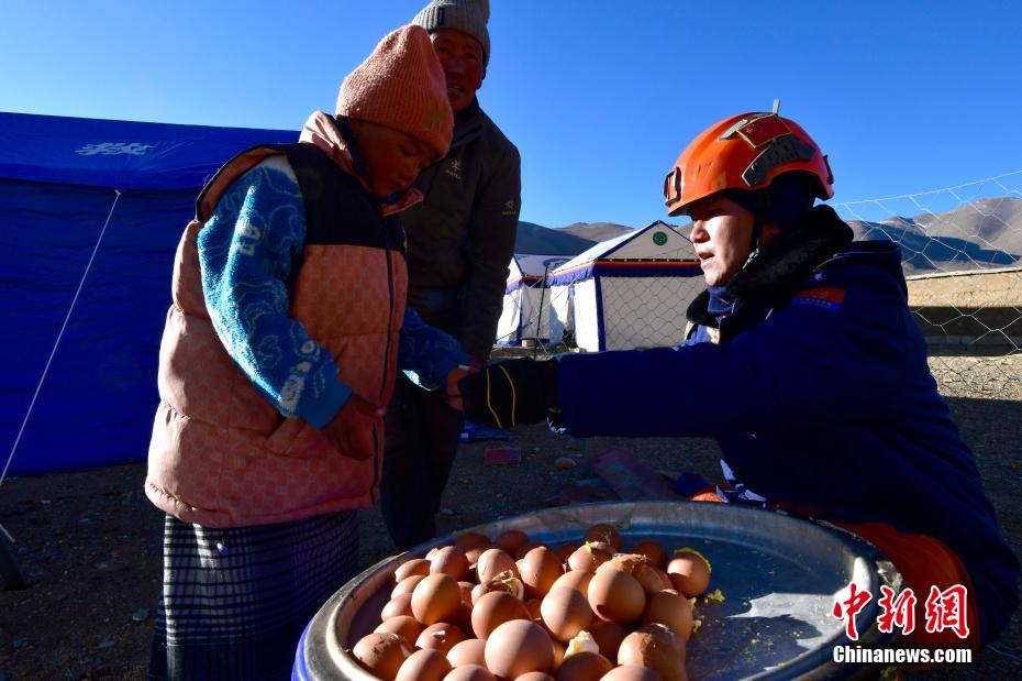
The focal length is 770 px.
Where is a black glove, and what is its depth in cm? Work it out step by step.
Pixel: (511, 393)
Endpoints: (462, 402), (556, 385)
Apparent size = √((556 - 462)² + (402 - 385)²) = 96 px
Real size ≈ 15.2 cm
Distance from the camera = focal length × real size / apparent size = 770 × 15.2 / 96 = 121.9 cm
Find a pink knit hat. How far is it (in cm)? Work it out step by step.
Pixel: (401, 89)
Endpoints: (370, 54), (450, 145)
Apparent size = √((450 - 370)² + (145 - 54)²) = 121 px
Real size ≈ 19.8 cm
Distance from the camera = focal length × real size / apparent size = 770 × 19.8 / 121 = 126.0 cm
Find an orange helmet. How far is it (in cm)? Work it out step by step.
Pixel: (745, 158)
Endpoints: (664, 180), (818, 147)
Apparent size = √((818 - 664)² + (180 - 147)²) = 157 px
Real size ≈ 28.0 cm
Distance from the camera = focal length × real size / apparent size = 770 × 28.0 / 157 = 137.3 cm
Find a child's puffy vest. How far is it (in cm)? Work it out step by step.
Pixel: (222, 401)
Endpoints: (215, 526), (351, 176)
Apparent size = √((351 - 215)² + (526 - 176)²) = 375 px
Real size ≈ 56.9 cm
Distance from the camera = focal length × real size / apparent size = 770 × 56.9 / 375 = 116.8 cm
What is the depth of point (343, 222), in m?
1.188
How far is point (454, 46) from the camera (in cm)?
185.9
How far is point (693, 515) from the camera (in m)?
1.223
